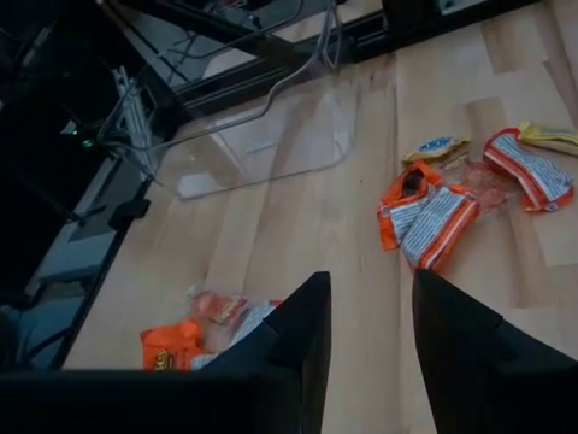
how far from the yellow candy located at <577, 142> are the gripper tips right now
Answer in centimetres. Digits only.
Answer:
24.3
